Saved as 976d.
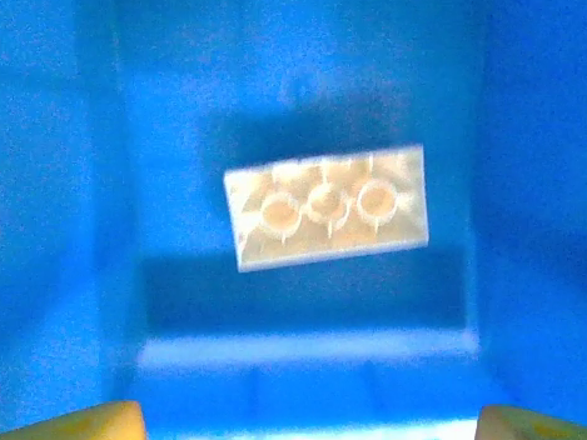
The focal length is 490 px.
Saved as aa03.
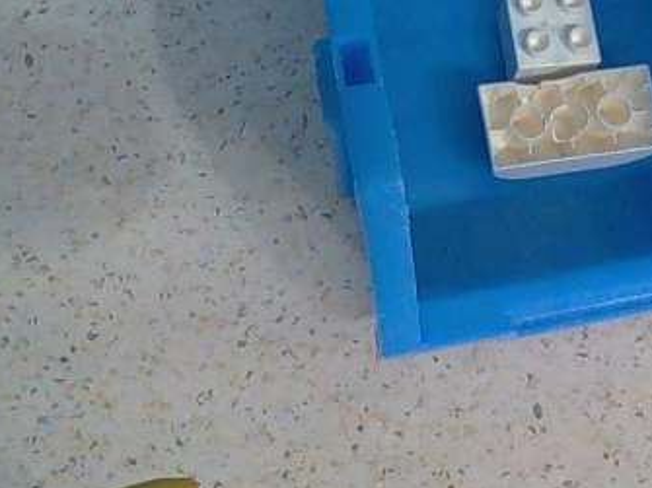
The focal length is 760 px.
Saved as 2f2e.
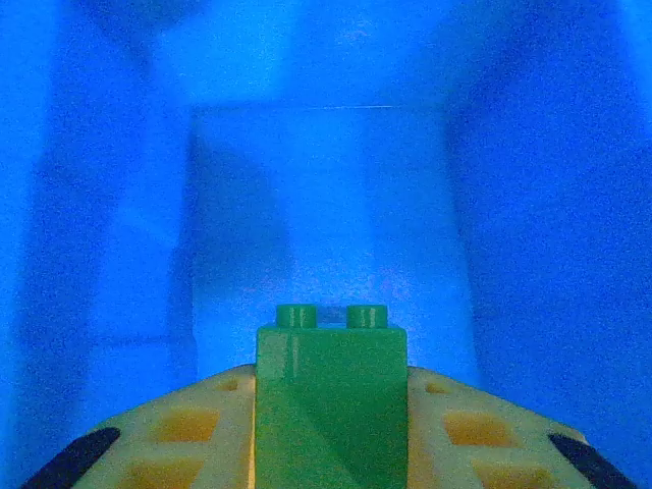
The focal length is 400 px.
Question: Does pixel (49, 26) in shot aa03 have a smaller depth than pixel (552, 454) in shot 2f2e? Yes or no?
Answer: No.

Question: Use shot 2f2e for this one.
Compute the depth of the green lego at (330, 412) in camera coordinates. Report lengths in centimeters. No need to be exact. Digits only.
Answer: 8

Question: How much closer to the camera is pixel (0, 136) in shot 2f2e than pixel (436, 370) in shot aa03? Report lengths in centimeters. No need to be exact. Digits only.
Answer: 20

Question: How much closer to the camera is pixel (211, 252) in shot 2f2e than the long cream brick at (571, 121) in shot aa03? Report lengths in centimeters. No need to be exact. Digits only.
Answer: 8

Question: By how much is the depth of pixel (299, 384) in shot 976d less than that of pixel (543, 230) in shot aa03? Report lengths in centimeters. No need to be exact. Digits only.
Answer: 11

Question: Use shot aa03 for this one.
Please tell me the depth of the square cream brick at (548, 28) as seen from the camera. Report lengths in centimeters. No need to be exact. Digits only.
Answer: 27

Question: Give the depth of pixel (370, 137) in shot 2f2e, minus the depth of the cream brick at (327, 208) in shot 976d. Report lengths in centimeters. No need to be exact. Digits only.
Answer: 4

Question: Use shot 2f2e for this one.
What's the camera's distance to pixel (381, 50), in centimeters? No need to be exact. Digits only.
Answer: 16

